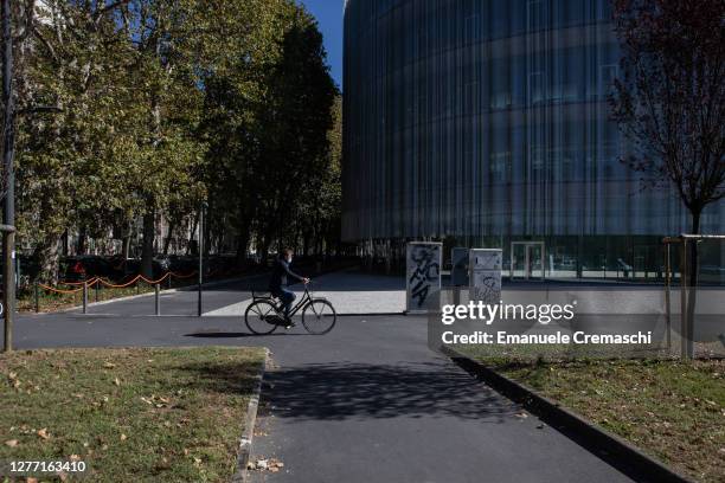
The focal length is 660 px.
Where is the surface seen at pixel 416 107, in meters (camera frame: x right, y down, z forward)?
(3.54, -8.83, 43.25)

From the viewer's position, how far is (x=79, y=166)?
21.6 metres

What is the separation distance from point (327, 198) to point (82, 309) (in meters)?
49.7

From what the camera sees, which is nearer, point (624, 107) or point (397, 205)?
point (624, 107)

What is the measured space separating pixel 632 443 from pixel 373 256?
45739 mm

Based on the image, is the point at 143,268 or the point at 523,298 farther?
the point at 143,268

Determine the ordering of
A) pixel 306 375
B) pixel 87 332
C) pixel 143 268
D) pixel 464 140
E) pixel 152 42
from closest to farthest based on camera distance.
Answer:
1. pixel 306 375
2. pixel 87 332
3. pixel 152 42
4. pixel 143 268
5. pixel 464 140

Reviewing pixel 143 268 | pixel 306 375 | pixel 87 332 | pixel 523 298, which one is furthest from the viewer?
pixel 143 268

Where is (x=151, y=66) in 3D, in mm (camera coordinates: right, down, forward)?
(-8135, -6722, 25328)

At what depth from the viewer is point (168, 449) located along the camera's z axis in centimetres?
541

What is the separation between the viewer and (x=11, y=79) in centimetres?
1041

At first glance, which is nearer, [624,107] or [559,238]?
[624,107]

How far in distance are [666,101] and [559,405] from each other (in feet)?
19.9

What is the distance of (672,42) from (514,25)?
29942 millimetres

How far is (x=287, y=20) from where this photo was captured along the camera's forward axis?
137ft

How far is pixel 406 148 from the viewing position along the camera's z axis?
44188 mm

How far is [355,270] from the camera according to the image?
59.0 meters

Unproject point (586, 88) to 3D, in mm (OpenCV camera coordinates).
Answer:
(12414, -8483, 36406)

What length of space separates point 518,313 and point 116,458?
11.9 m

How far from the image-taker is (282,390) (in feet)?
27.3

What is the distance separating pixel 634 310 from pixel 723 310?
2629 mm

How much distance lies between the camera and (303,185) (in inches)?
2343

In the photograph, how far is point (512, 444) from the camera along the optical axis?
609 centimetres
